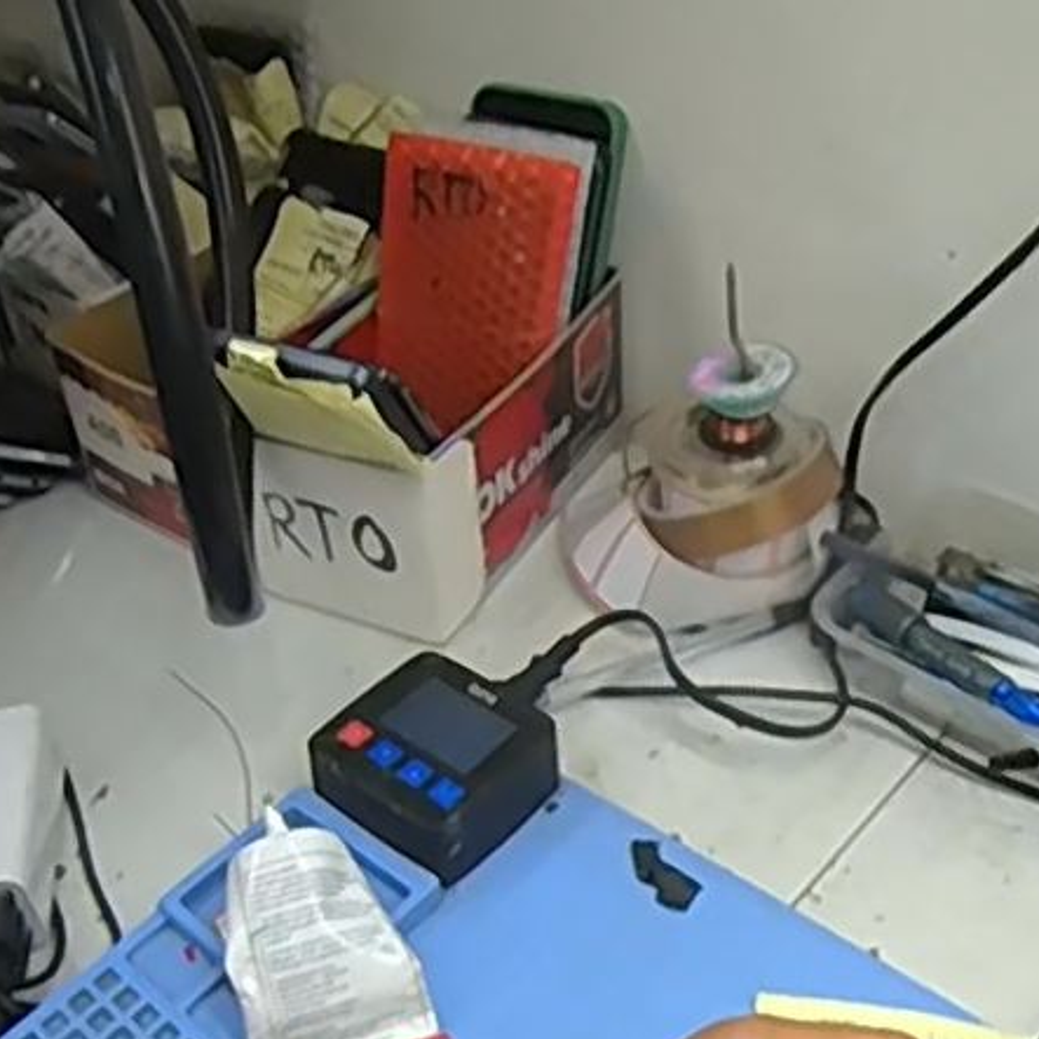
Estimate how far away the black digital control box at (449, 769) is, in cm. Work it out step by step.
Edges: (356, 697), (525, 823)
Real span ≈ 7.8 cm
Apparent span = √((525 - 356)² + (823 - 697)²) = 211 px
Focal length ≈ 1380 px
Distance = focal length · real span / apparent span = 1380 · 7.8 / 211 = 51.0 cm
